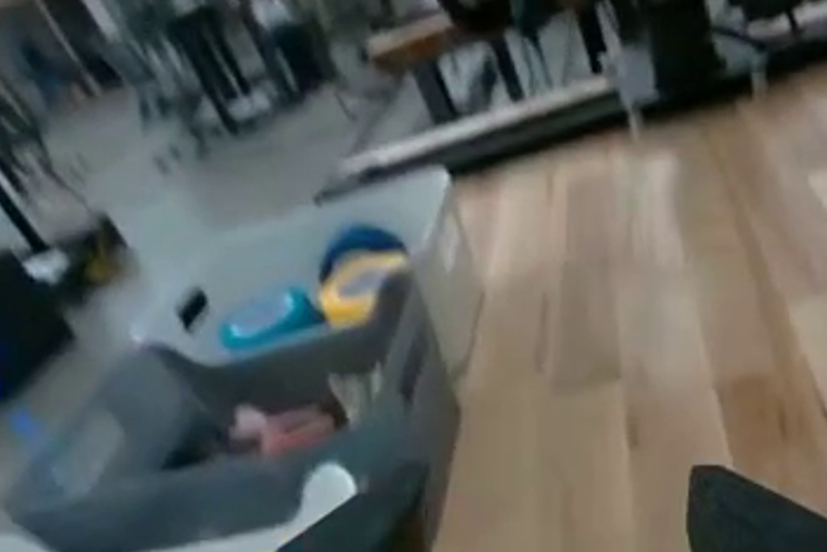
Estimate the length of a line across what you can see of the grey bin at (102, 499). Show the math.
Real size ~ 20.8 cm
Edges: (61, 431), (457, 403)
Apparent size = sqrt((457 - 61)**2 + (431 - 403)**2) = 397 px
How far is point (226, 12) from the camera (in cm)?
446.2
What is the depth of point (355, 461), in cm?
30.4
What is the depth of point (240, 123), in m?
4.81
